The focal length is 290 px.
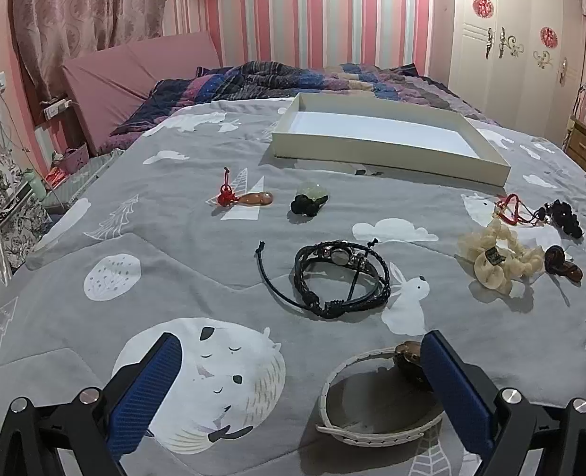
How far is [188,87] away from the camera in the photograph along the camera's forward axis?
1547mm

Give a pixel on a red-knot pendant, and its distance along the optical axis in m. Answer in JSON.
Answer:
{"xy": [243, 197], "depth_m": 0.302}

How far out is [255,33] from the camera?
2.475 metres

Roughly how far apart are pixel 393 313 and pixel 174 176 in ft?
0.993

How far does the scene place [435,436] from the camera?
12.2 centimetres

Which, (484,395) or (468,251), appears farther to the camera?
(468,251)

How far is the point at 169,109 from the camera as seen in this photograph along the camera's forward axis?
4.791 feet

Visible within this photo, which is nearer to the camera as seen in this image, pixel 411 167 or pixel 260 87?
pixel 411 167

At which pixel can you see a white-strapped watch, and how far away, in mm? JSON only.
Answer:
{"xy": [375, 397], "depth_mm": 147}

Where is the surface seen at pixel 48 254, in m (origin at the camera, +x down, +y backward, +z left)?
(0.014, -0.246, 0.279)

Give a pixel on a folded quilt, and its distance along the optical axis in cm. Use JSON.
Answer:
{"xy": [300, 76], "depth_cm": 169.4}

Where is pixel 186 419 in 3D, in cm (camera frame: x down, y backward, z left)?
(10.4, -13.7, 6.3)

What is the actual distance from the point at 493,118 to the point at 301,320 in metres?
2.939

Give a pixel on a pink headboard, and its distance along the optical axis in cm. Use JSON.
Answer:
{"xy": [139, 76], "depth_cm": 152.3}

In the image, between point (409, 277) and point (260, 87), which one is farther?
point (260, 87)

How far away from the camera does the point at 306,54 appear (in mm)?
2587

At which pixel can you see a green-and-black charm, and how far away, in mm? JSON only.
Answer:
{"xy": [309, 199], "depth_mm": 277}

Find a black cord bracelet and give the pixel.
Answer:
[337,279]

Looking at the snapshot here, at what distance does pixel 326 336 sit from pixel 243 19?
127.67 inches

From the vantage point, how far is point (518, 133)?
547 millimetres

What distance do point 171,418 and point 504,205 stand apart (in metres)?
0.397

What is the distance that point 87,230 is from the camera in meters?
0.274

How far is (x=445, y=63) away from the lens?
79.79 inches
